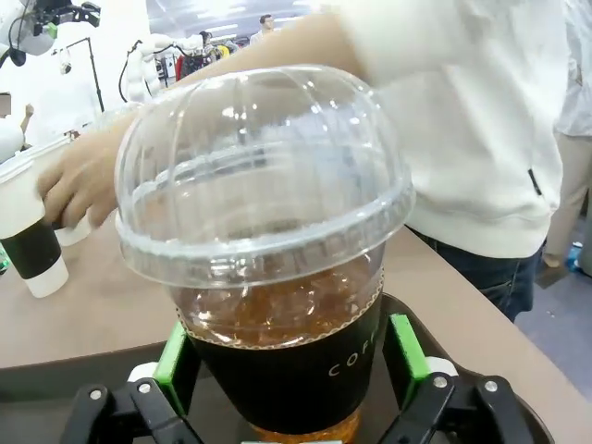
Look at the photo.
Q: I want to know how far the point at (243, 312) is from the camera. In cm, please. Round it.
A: 8
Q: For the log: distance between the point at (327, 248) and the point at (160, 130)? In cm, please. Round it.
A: 5
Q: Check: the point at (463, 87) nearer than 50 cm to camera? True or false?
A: true
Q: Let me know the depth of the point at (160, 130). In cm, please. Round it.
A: 8
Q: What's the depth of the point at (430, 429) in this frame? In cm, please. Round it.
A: 7
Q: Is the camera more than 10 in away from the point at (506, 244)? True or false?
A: true
